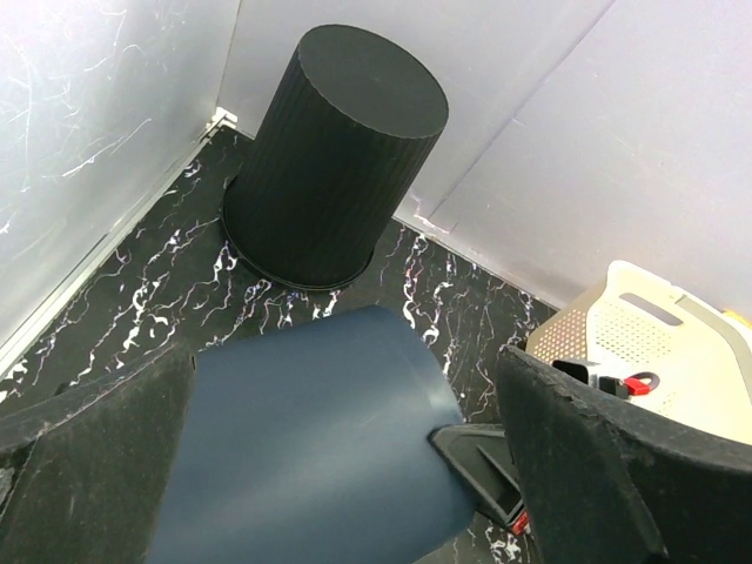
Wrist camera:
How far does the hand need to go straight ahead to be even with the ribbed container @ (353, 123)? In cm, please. 36.5 cm.
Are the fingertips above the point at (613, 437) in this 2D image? Yes.
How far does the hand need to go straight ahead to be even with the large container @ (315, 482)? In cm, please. 2.9 cm.
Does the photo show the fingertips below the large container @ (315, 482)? No.
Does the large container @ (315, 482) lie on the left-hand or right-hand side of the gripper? left
